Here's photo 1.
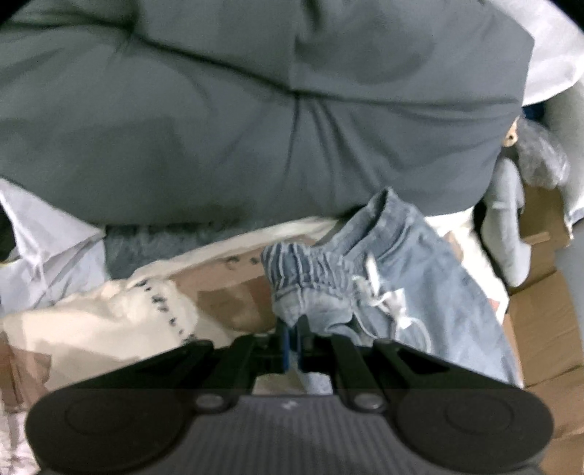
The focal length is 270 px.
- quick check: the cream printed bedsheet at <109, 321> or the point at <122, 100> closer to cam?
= point at <122, 100>
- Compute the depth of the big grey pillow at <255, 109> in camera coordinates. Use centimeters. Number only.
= 22.1
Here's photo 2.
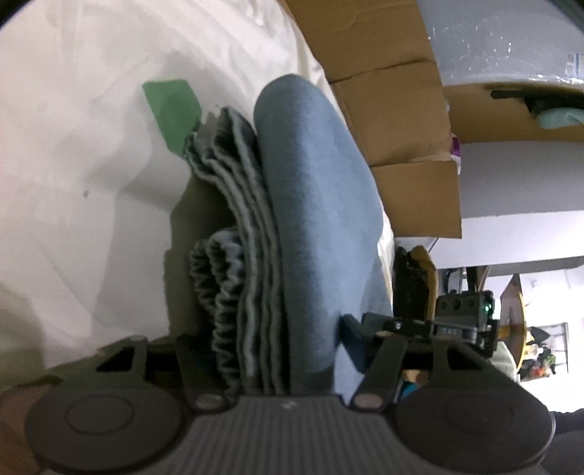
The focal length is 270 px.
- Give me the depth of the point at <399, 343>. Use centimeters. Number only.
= 8.3
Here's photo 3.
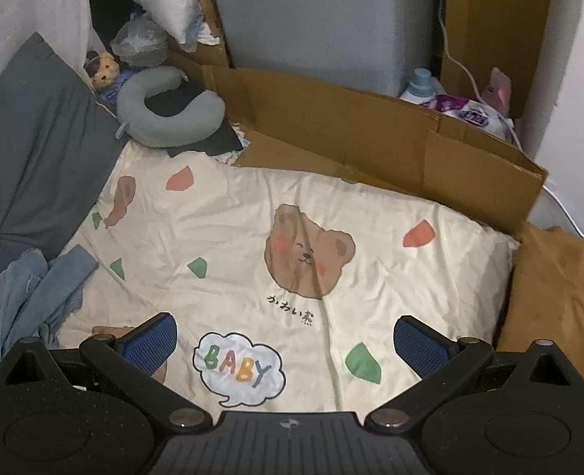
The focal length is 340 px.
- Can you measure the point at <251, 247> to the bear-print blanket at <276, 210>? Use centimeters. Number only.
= 10.1
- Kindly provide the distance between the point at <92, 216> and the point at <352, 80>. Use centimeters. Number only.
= 72.0
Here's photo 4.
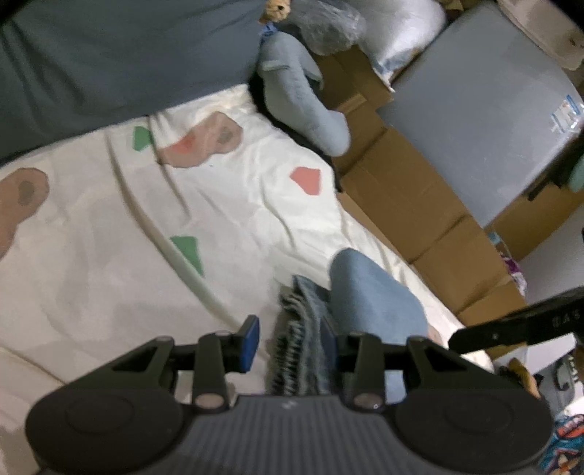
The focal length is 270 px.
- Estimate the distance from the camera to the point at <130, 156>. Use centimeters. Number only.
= 27.7
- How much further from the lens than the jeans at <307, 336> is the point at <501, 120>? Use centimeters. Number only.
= 20.4
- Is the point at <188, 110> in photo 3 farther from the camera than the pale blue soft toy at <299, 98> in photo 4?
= yes
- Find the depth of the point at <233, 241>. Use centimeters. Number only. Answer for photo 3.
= 70.2
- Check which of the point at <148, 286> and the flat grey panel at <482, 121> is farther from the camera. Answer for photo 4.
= flat grey panel at <482, 121>
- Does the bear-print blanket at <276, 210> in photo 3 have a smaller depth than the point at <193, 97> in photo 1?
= no
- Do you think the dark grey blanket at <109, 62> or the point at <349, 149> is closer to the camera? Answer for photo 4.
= dark grey blanket at <109, 62>
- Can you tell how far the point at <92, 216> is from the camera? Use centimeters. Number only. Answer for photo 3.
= 79.7
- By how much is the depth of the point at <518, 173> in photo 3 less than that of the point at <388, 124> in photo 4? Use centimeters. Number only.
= 10.5
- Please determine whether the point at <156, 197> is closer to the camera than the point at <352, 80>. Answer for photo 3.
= no
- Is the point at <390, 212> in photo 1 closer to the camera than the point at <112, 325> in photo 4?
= no
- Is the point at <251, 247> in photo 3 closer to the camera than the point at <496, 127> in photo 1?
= no
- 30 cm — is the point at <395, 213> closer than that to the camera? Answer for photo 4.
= no
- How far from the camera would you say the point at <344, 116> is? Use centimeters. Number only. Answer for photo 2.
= 46.1
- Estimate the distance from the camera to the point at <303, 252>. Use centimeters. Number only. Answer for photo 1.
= 17.2
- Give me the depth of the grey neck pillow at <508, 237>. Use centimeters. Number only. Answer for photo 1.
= 41.0
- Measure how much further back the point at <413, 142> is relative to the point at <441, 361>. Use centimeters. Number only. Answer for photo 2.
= 39.3
